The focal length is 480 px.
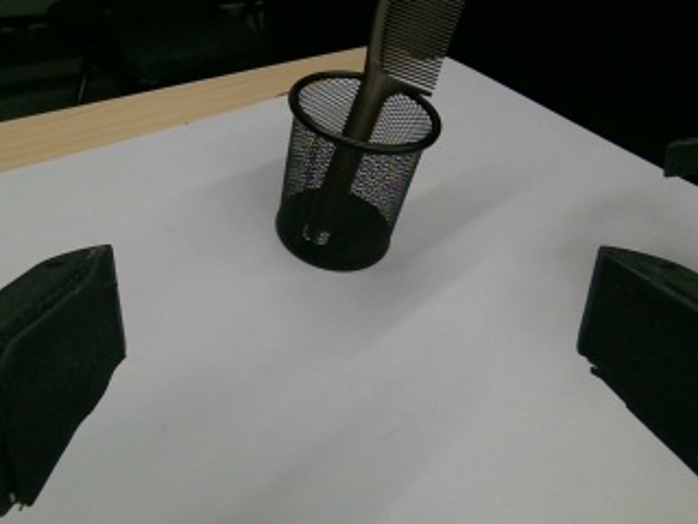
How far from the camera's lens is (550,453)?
25.9cm

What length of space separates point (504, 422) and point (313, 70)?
46.3cm

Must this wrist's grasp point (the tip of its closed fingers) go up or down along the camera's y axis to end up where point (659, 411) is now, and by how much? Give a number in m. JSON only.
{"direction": "down", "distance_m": 0.022}

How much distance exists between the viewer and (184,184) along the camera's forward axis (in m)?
0.35

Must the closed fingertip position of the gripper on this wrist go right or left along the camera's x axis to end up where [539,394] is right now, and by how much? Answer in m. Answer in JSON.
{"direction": "right", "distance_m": 0.109}

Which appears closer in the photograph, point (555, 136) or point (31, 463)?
point (31, 463)

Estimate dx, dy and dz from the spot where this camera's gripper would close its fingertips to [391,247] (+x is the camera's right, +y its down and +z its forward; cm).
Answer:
(2.7, -1.2, 23.6)

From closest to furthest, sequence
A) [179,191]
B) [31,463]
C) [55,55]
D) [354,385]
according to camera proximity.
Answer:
[31,463], [354,385], [179,191], [55,55]

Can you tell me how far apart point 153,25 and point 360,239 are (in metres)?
0.98

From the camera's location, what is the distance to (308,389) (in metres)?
0.25

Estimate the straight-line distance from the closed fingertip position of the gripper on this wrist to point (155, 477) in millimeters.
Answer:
159

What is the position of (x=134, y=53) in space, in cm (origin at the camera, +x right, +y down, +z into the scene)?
(-42.8, -41.5, 91.4)

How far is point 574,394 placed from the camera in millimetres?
291

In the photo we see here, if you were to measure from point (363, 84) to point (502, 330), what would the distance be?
18.2cm

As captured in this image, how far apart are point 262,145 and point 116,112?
0.493ft

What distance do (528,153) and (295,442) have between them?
39.2cm

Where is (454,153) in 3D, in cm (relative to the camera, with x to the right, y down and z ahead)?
(10.1, -10.4, 46.3)

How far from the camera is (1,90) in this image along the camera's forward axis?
144.9cm

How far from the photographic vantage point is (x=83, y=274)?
77 millimetres

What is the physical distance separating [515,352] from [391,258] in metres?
0.10

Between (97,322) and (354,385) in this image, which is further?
(354,385)

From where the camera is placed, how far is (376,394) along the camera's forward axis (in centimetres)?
26.0

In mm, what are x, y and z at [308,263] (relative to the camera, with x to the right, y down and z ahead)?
(-27, 1, 318)

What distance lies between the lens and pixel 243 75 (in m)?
0.53

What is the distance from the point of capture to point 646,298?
80mm

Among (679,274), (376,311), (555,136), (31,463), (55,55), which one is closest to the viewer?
(31,463)

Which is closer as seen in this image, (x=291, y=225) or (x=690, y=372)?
(x=690, y=372)
